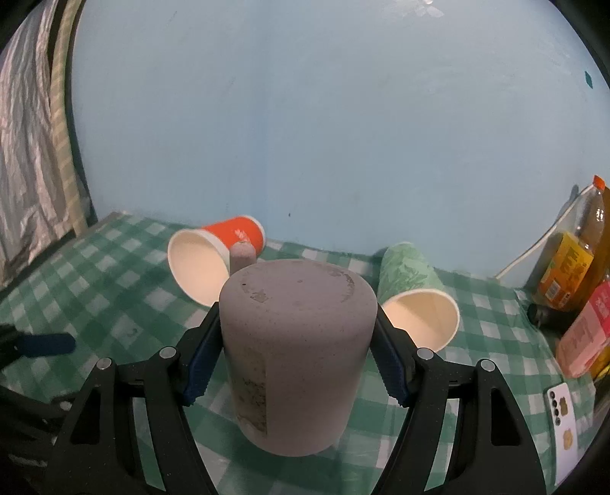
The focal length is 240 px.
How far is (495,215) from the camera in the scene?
10.10 inches

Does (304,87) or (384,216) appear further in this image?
(384,216)

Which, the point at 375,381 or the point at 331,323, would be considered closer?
the point at 331,323

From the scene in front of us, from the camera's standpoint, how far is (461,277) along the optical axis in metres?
0.31

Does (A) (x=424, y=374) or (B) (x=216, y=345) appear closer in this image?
(A) (x=424, y=374)

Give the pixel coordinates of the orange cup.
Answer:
(217, 259)

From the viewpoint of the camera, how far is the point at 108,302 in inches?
8.42

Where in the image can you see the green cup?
(416,293)

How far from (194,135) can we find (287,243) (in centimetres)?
22.3

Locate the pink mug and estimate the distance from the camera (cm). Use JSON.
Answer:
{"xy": [296, 354], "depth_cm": 7.1}

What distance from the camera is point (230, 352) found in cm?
8.5

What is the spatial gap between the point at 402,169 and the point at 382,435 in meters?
0.29

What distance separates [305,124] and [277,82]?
69 mm

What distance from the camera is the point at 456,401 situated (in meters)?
0.15

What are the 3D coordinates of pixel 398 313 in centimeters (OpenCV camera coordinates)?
(11.5, 7.4, 24.0)

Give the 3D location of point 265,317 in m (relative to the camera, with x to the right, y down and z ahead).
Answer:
(-0.010, 0.023, 0.074)

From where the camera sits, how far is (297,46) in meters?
0.21

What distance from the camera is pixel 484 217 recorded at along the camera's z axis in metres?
0.27

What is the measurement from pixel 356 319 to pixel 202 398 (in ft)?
0.52

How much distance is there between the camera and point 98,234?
0.33m
